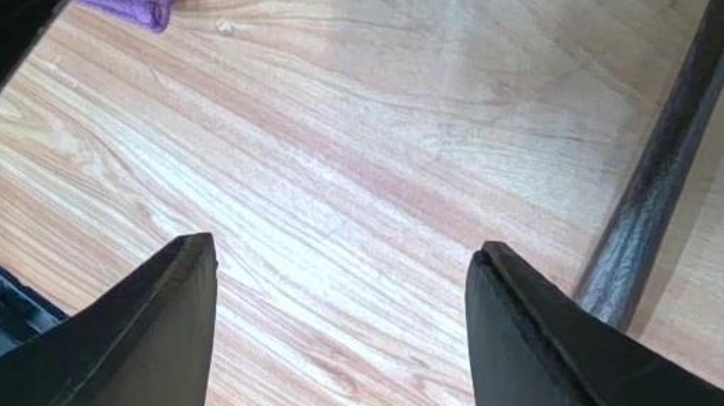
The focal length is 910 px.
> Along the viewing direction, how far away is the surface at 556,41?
15 cm
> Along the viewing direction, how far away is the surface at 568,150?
16 cm
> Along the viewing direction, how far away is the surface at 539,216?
18 cm
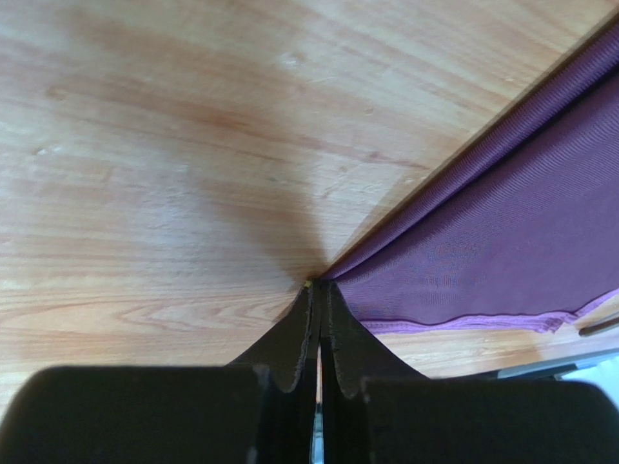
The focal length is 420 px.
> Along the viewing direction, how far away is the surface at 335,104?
8 cm
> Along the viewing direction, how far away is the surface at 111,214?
9 cm
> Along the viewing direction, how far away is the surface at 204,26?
6 cm
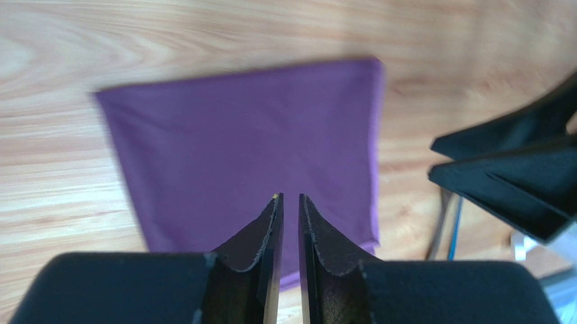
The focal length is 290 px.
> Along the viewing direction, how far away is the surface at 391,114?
33 cm
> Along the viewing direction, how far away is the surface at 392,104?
32 cm
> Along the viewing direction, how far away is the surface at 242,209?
29 cm
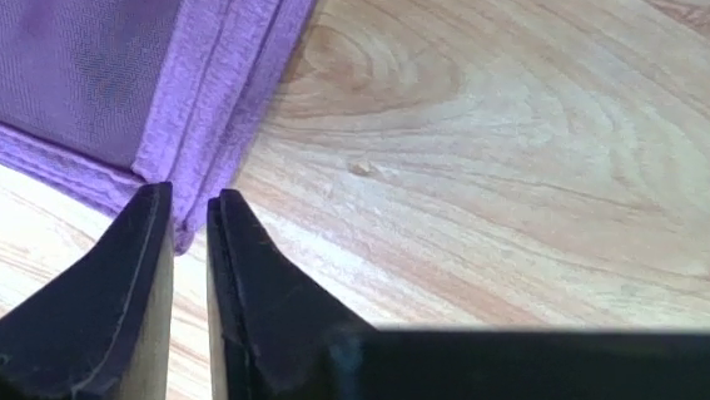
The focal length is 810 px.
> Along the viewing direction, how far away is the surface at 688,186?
16 cm
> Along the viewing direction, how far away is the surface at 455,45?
15 cm
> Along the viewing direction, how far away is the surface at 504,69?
15 cm
